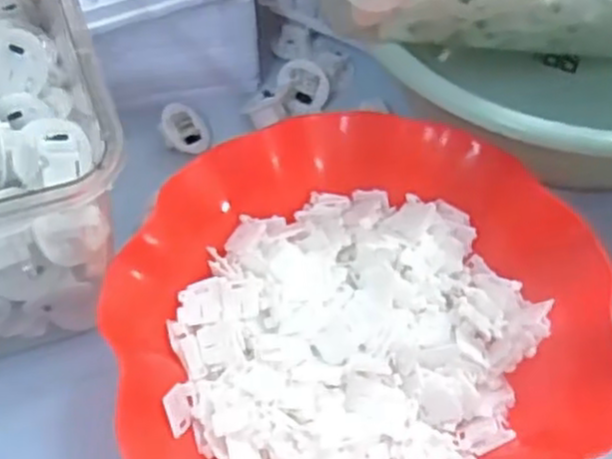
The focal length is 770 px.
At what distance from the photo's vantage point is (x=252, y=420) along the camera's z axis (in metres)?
0.34

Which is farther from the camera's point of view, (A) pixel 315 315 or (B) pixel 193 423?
(A) pixel 315 315

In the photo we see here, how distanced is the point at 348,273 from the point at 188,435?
11.6cm

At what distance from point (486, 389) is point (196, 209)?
0.17m

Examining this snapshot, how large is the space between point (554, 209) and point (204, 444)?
0.20 metres

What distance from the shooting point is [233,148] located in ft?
1.29

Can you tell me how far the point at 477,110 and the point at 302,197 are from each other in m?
0.10

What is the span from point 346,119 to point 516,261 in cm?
11.3

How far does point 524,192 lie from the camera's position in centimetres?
38.3

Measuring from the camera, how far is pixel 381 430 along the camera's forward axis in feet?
1.18

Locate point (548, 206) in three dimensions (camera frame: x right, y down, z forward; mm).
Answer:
(119, -11, 375)

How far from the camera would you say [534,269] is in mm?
382

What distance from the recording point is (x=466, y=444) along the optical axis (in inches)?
13.89

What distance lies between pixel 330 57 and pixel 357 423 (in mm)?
249

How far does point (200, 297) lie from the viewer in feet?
1.21

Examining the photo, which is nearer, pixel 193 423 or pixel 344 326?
pixel 193 423

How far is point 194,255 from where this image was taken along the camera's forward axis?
38.3 centimetres

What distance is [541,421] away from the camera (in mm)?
357

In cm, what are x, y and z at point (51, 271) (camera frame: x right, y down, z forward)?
(-11.5, 2.0, 34.9)

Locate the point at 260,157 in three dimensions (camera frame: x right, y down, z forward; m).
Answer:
(-0.023, -0.036, 0.400)
